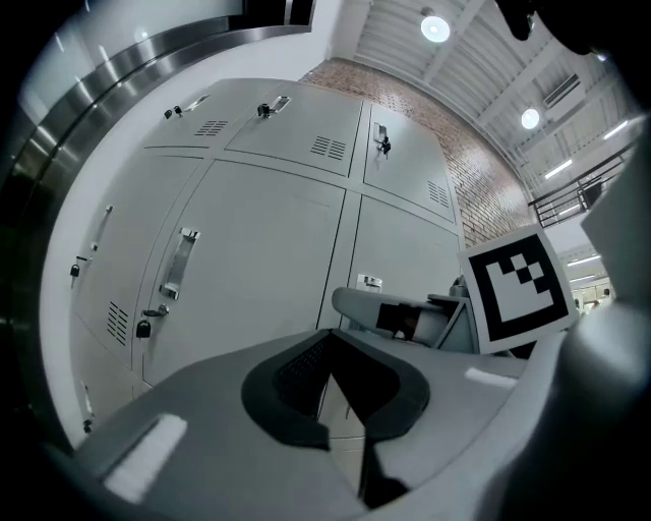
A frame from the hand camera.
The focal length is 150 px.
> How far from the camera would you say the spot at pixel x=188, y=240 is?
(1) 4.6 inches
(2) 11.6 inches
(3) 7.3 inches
3
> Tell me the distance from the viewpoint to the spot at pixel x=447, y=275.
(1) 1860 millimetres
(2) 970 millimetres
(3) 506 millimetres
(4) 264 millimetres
4
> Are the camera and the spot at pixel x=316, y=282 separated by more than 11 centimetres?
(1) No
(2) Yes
2
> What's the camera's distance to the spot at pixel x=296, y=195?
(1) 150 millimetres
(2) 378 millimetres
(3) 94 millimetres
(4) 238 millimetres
4
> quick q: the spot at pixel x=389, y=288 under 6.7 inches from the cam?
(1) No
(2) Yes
1
